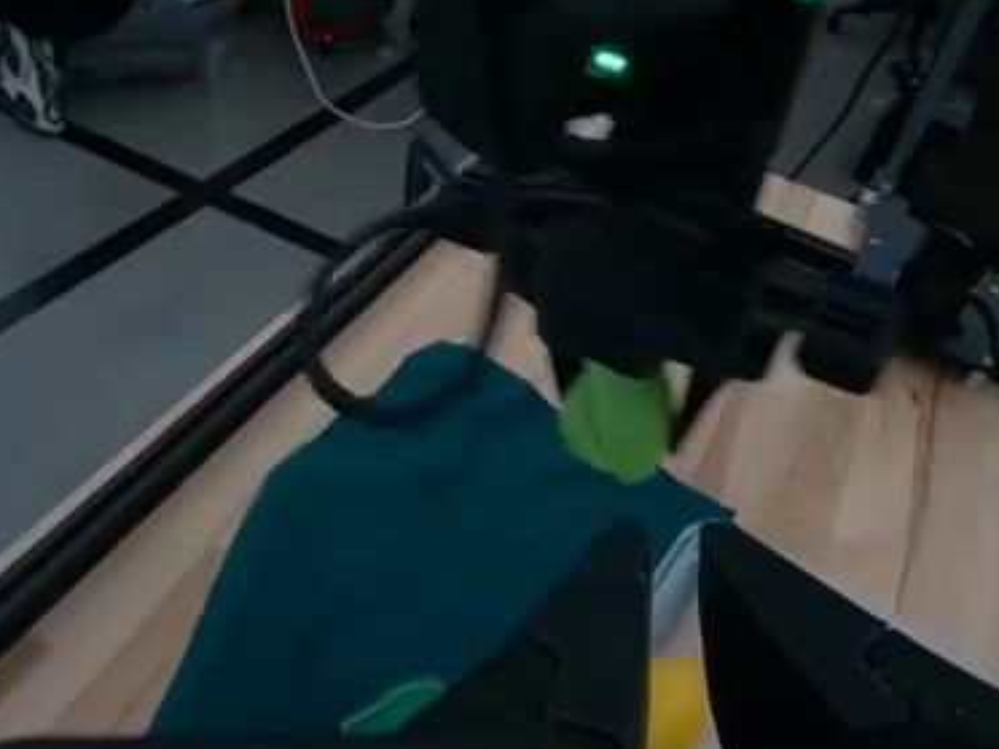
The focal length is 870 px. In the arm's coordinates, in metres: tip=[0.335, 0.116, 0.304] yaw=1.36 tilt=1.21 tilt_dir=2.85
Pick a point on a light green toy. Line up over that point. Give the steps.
Light green toy: pixel (619, 409)
Going straight down, the gripper lands: below the picture
Error right in the picture ≈ 0.029 m
Error up in the picture ≈ 0.207 m
Picture right, in the arm's axes = (cos(yaw), sin(yaw)) = (cos(1.36), sin(1.36)) = (0.209, 0.978)
Picture up, in the arm's axes = (-sin(yaw), cos(yaw)) = (-0.978, 0.209)
Move = error right × picture right + error up × picture up = 0.029 × (0.209, 0.978) + 0.207 × (-0.978, 0.209) = (-0.196, 0.072) m
New position = tip + move = (0.335, 0.116) + (-0.196, 0.072) = (0.139, 0.188) m
Length of the move = √((-0.196)² + 0.072²) = 0.209 m
Lined up before the move (within 0.02 m)? 0.209 ≥ 0.02, so no
